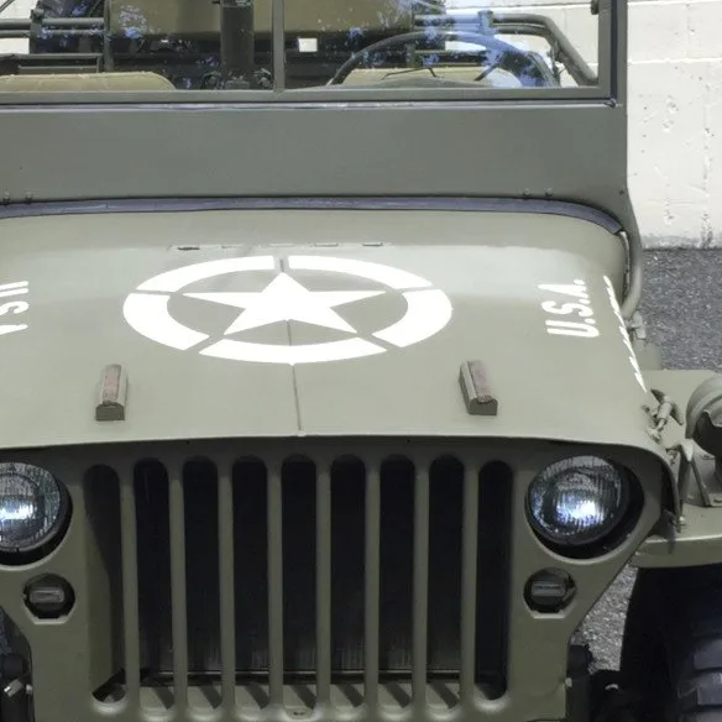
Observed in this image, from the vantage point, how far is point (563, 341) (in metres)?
3.05

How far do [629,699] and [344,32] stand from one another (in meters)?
1.61

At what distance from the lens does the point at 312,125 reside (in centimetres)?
377

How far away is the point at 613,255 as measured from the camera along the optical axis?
373cm

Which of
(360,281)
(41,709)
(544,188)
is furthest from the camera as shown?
(544,188)

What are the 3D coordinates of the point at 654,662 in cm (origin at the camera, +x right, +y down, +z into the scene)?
(54, 56, 323)

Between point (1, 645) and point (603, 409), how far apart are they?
7.32ft

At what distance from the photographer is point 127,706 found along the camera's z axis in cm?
278

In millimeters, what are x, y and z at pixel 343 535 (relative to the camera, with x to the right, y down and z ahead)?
(-29, 285, 2837)

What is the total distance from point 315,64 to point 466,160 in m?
0.41

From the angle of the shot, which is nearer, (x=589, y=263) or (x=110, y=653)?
(x=110, y=653)

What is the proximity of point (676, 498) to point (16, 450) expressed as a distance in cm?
104

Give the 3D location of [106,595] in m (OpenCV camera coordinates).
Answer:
(-0.41, 0.37, 2.76)

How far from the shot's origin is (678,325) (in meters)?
7.30

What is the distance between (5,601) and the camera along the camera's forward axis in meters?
2.70

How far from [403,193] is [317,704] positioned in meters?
1.37

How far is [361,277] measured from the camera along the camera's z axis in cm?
328

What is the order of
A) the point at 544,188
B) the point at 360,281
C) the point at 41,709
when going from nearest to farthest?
the point at 41,709 < the point at 360,281 < the point at 544,188

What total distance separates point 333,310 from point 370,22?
106 cm

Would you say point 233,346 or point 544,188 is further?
point 544,188

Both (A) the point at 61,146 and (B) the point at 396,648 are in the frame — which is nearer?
(B) the point at 396,648

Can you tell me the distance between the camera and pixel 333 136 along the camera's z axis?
3.77 metres

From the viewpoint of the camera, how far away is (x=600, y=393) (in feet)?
9.36
